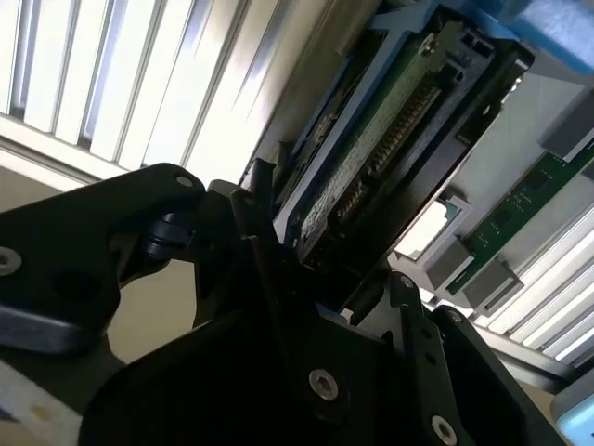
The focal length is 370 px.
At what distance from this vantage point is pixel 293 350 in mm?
70

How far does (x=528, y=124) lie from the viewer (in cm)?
21.2

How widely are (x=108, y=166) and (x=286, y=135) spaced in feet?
0.392

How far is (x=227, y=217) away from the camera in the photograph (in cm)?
11.1

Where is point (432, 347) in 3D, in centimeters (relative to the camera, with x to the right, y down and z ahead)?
(3.4, 3.1, 9.0)

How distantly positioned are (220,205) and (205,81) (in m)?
0.124

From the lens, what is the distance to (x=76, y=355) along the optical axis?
0.061 m

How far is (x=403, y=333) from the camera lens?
0.091 metres

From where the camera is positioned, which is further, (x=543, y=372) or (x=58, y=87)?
(x=543, y=372)

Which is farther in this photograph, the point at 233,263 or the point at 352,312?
the point at 352,312

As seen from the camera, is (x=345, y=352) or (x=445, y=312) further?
(x=445, y=312)

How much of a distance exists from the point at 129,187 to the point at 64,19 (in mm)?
165

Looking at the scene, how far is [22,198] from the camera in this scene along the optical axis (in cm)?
25.4

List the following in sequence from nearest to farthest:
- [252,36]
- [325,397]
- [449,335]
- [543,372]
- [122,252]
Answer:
1. [325,397]
2. [122,252]
3. [449,335]
4. [252,36]
5. [543,372]

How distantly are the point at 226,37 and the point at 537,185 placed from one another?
0.647ft

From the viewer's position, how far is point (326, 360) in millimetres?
72

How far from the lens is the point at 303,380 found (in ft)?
0.214

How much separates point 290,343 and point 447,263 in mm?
203

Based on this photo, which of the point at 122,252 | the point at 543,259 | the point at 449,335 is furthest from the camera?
the point at 543,259

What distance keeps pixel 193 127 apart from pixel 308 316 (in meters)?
0.176

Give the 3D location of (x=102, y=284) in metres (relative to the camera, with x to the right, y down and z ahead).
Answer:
(-0.035, 0.012, 0.066)

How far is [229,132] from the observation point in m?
0.225

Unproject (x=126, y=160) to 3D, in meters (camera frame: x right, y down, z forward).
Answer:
(-0.109, -0.039, 0.237)
